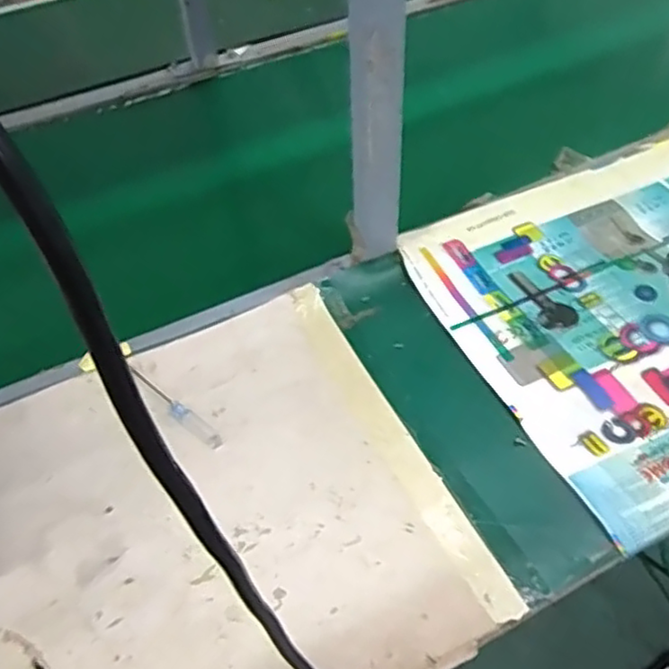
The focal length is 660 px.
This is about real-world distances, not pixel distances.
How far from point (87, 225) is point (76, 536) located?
408 mm

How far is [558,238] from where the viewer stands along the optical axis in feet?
2.109

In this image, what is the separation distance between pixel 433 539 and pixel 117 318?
578 millimetres

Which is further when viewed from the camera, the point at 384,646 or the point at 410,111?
the point at 410,111

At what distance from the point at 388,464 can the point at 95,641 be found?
9.02 inches

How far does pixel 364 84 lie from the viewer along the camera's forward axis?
0.487m

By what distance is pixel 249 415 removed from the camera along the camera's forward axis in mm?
533

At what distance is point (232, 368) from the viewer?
0.561 m

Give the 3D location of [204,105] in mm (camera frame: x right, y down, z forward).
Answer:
(-182, -321, 930)

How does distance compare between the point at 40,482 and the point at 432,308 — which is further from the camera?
the point at 432,308

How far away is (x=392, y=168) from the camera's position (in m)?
0.557

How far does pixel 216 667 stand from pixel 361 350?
27.0 centimetres

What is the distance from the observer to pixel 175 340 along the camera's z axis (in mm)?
578

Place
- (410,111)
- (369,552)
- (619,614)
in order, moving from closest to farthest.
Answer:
1. (369,552)
2. (410,111)
3. (619,614)

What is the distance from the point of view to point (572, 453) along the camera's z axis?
1.599ft

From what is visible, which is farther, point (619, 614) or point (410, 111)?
point (619, 614)

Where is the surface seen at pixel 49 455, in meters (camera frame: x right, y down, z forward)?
(-0.222, 0.094, 0.517)

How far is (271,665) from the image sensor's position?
40.5cm

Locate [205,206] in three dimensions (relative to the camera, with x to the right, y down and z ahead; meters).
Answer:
(-0.175, -0.174, 0.901)

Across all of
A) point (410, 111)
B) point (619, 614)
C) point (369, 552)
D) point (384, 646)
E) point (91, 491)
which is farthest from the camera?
point (619, 614)

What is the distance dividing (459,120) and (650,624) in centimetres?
88.2

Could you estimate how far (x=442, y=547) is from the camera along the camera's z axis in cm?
45.0

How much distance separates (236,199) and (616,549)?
2.221 feet
